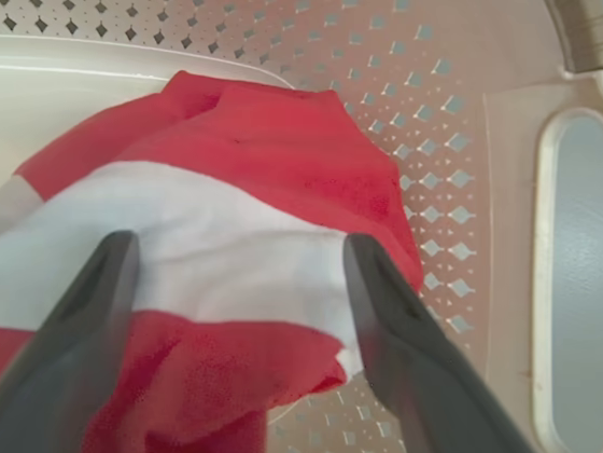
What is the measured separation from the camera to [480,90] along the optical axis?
13.3 centimetres

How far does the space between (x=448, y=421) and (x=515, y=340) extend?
0.237ft

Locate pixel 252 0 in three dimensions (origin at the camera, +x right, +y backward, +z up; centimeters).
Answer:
(-1.7, -18.0, 8.0)

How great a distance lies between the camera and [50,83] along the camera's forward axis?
22.3cm

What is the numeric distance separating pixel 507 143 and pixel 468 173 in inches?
0.63

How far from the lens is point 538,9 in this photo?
11.0 cm

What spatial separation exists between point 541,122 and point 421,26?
4.4cm

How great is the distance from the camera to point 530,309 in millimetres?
128

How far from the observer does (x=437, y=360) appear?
0.073 meters

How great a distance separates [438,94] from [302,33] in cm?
5.9

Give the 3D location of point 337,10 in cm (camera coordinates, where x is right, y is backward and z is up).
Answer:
(1.2, -16.2, 6.8)

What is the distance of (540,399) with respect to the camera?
0.426 ft

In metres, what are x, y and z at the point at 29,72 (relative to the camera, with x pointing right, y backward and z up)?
(-0.121, -0.220, 0.067)

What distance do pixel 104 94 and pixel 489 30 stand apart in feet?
0.559

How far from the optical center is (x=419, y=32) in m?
0.144

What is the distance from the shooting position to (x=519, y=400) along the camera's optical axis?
132 mm

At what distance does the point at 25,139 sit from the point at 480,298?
0.192 metres

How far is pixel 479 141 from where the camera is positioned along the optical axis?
0.450 feet
